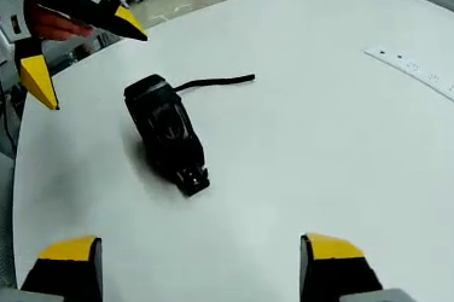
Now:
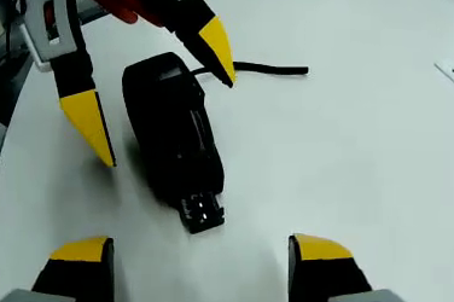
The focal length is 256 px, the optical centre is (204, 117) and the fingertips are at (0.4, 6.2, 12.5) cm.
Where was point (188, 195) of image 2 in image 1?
[181, 169]
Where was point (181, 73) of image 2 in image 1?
[164, 85]
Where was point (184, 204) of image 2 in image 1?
[178, 174]
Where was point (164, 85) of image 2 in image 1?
[153, 94]
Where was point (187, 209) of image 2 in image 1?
[182, 177]
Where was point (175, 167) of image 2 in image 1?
[169, 149]
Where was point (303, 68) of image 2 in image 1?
[251, 75]
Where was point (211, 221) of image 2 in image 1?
[201, 184]
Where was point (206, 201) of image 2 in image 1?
[194, 171]
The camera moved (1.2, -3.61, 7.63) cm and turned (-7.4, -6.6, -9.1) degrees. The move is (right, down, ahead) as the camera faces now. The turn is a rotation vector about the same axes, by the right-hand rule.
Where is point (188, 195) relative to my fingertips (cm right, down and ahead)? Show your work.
In image 1: (181, 169)
Lens distortion: small
Without the rotation = (181, 169) rotated by (7.4, 6.6, 9.1) degrees = (205, 133)
Disparity in y = 133 - 195 = -62 px
Pixels from centre = 133 - 117 = 16 px
Depth = (focal length * move down - pixels from centre * move ahead) / disparity = (256 * (-3.61) - 16 * 7.63) / (-62) = (-924.16 - 122.08) / (-62) = -1046.24 / (-62) = 16.9 cm
Right of the camera ≈ -1.1 cm
Down from the camera ≈ 5.3 cm
From the fingertips = (right, down, depth) - fingertips = (-1.1, 5.3, 16.9) - (0.4, 6.2, 12.5) = (-1.5, -0.9, 4.4) cm
Between the fingers? no
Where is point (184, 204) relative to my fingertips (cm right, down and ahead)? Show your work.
In image 1: (178, 174)
Lens distortion: small
Without the rotation = (178, 174) rotated by (7.4, 6.6, 9.1) degrees = (202, 138)
Disparity in y = 138 - 204 = -66 px
Pixels from centre = 138 - 117 = 21 px
Depth = (focal length * move down - pixels from centre * move ahead) / disparity = (256 * (-3.61) - 21 * 7.63) / (-66) = (-924.16 - 160.23) / (-66) = -1084.39 / (-66) = 16.4 cm
Right of the camera ≈ -1.4 cm
Down from the camera ≈ 5.8 cm
From the fingertips = (right, down, depth) - fingertips = (-1.4, 5.8, 16.4) - (0.4, 6.2, 12.5) = (-1.8, -0.4, 3.9) cm
Between the fingers? no
